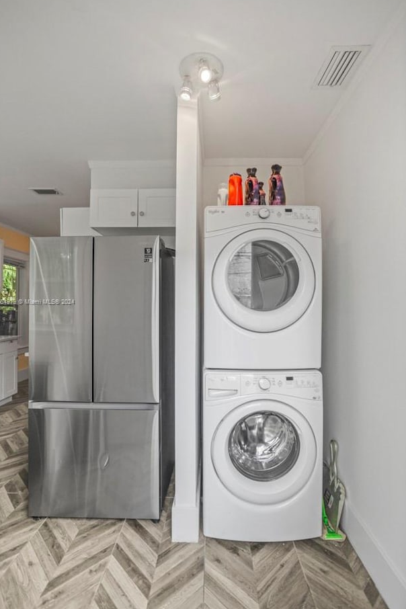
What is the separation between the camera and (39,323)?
1.99 m

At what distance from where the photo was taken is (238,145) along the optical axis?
8.70 feet

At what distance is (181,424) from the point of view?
184 centimetres

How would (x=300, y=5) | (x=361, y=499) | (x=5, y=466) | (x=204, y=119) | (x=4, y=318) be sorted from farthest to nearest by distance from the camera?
(x=4, y=318) → (x=5, y=466) → (x=204, y=119) → (x=361, y=499) → (x=300, y=5)

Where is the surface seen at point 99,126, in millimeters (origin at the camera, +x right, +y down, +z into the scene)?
(-720, -1239, 2377)

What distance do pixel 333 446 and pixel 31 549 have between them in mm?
1709

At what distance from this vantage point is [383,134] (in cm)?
153

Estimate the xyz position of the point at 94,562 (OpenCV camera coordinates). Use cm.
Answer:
(-52, 125, 167)

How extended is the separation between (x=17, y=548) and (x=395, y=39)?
296 cm

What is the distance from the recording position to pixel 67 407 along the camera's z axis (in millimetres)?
2005

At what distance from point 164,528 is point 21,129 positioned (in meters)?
2.77

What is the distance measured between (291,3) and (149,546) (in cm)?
256

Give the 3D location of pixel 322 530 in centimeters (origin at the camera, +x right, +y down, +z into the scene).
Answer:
(65, 122, 188)

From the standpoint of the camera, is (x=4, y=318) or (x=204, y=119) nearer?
(x=204, y=119)

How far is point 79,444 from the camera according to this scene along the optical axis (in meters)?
2.00

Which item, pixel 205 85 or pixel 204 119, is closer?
pixel 205 85

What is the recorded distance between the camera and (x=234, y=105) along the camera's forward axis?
2115mm

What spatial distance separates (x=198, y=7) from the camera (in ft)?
4.57

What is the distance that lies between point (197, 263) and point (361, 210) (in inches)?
37.5

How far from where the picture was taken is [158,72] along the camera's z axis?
1.81m

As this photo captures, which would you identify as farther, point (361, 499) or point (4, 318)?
point (4, 318)

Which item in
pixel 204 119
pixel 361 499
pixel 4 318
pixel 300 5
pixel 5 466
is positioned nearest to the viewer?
pixel 300 5

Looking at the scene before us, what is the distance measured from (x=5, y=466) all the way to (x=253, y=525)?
2008mm
